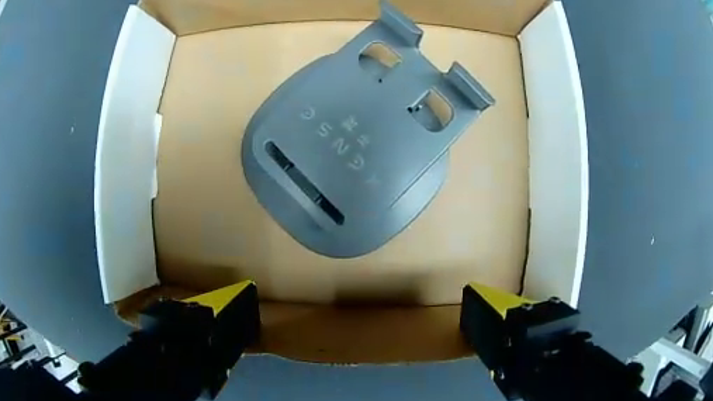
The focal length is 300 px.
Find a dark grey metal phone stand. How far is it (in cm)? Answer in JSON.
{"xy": [322, 175], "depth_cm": 11.2}
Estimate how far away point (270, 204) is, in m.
0.123
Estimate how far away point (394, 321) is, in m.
0.114
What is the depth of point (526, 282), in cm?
12.2
